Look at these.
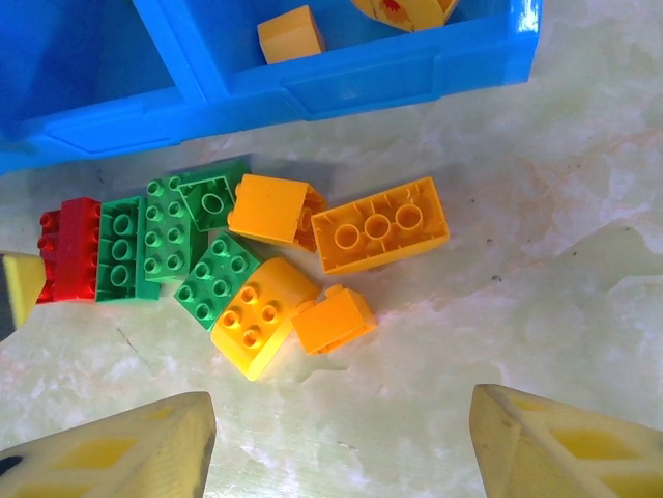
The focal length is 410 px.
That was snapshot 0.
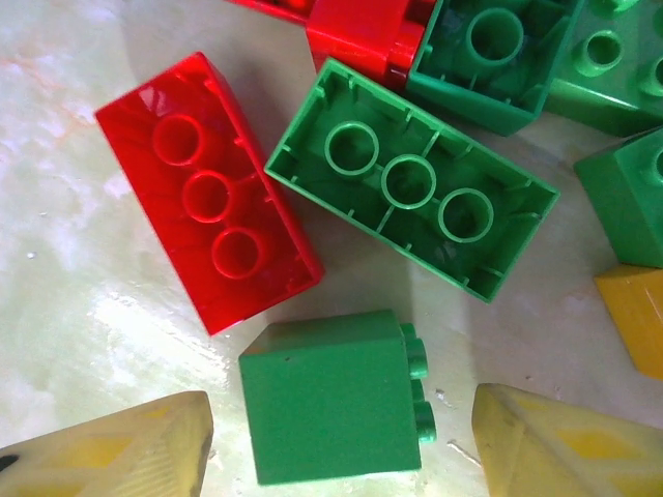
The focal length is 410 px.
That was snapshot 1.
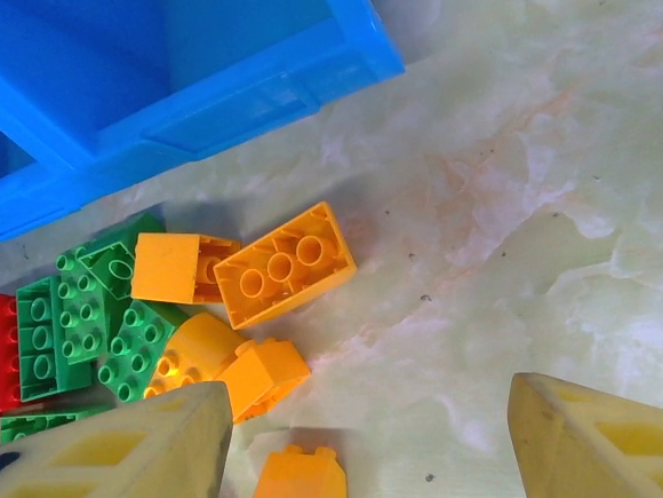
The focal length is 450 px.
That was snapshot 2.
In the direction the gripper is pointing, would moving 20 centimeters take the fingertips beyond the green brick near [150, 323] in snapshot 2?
Yes.
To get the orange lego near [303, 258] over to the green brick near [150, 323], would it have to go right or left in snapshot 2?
left
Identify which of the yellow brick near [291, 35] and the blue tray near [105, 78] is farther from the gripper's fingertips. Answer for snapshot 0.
blue tray
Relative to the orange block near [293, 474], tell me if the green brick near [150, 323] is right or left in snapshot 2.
left
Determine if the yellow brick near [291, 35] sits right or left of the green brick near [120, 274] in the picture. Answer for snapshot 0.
right
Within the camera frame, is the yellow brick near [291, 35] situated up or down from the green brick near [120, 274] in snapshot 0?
up
